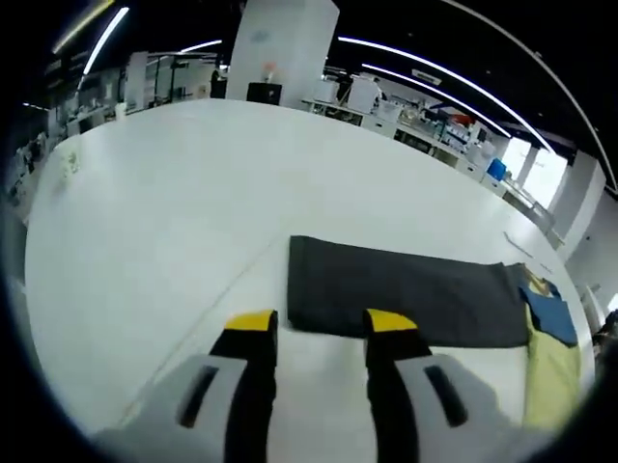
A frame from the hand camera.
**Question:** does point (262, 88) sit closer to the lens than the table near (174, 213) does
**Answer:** no

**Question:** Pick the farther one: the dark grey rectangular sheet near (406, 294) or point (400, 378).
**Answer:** The dark grey rectangular sheet near (406, 294) is deeper.

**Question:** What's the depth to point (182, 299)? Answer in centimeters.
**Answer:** Depth: 11.5 cm.

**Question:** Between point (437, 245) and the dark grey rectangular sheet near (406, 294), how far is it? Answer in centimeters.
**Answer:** That's roughly 11.7 cm.

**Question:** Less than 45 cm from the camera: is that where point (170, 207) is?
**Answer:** yes

